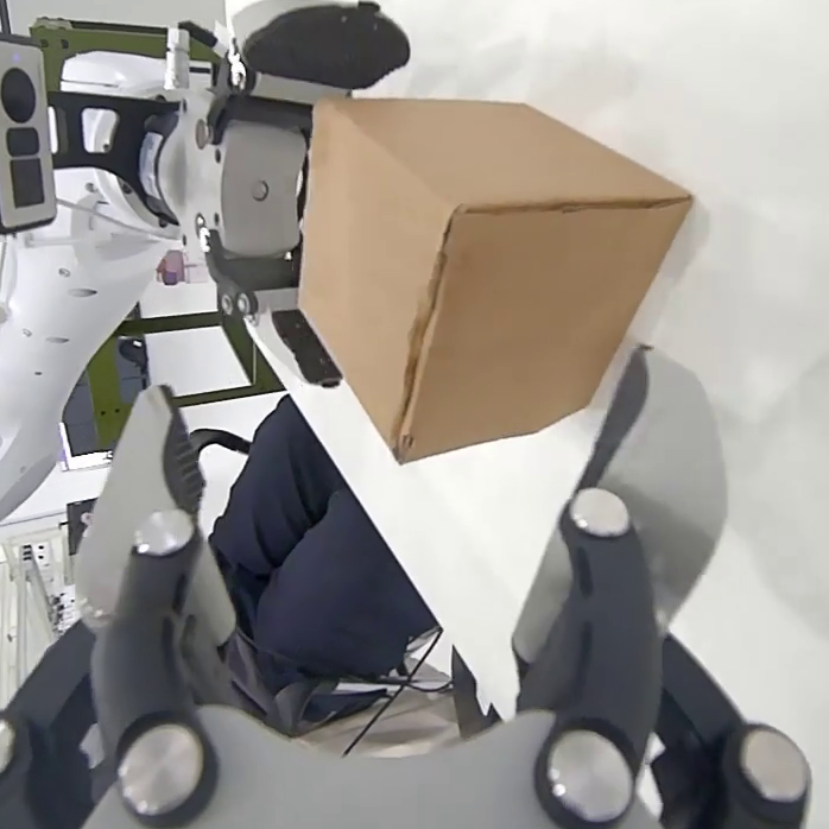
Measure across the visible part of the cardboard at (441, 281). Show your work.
Physical size ≈ 11.0 cm
Endpoints: (302, 273), (644, 294)
Size in the image = √((644 − 302)² + (294 − 273)²) = 343 px
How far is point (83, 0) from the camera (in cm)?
132.9
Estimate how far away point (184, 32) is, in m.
0.282
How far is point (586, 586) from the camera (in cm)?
7.5
